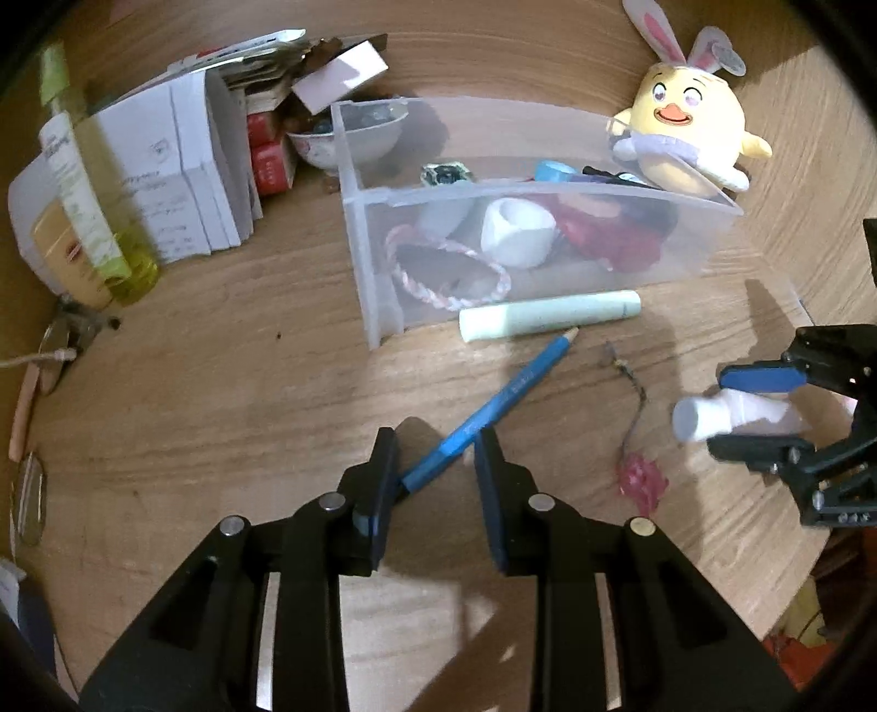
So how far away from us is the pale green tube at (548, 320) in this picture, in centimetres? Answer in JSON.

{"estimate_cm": 15.7}

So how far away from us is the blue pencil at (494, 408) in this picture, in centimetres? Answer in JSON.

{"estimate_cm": 13.6}

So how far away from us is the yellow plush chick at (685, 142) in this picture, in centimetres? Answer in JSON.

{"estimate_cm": 22.2}

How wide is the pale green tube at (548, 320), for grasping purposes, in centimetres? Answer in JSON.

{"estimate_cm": 1.6}

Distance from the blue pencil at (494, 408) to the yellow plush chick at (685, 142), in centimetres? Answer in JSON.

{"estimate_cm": 34.3}

